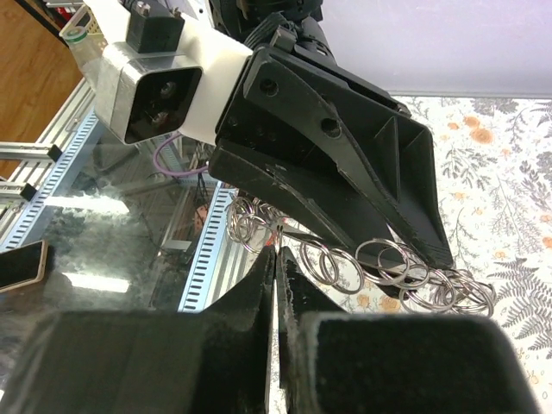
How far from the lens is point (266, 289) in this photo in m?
0.10

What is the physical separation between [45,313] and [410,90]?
0.81m

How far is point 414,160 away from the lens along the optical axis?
179 mm

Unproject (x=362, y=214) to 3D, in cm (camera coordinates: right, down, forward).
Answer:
(4.5, 0.2, 18.4)

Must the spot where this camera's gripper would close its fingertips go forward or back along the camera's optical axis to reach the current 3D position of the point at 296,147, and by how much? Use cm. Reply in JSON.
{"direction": "forward", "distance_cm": 3.3}

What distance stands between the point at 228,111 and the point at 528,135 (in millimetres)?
683

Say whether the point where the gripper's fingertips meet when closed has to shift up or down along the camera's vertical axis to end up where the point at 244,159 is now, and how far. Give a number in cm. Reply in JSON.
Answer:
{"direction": "up", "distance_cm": 4.5}

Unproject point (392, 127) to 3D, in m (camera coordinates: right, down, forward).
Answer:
(0.058, -0.043, 0.172)

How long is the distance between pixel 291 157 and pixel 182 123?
0.206 feet

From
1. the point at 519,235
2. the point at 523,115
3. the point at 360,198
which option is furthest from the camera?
the point at 523,115

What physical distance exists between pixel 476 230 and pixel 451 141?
19.4cm

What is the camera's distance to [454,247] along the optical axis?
20.69 inches

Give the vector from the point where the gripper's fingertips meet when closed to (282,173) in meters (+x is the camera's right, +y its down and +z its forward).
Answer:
(0.002, -0.038, 0.028)

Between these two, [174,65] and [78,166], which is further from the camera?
[78,166]

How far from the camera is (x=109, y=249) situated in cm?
58.9

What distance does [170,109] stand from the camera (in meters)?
0.17

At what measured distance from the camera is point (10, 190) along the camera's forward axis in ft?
2.18

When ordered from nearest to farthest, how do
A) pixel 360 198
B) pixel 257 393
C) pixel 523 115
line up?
pixel 257 393
pixel 360 198
pixel 523 115

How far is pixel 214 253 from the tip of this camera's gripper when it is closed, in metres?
0.43

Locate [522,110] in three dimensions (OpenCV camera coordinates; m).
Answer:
(0.485, -0.200, 0.665)

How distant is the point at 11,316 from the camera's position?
1.770 feet

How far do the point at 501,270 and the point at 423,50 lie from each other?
0.48 m

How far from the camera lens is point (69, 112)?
2.675 ft

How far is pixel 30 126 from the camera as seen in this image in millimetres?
1835

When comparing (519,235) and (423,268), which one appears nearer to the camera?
(423,268)

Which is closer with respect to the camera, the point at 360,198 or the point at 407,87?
the point at 360,198

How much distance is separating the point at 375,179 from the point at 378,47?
680 mm
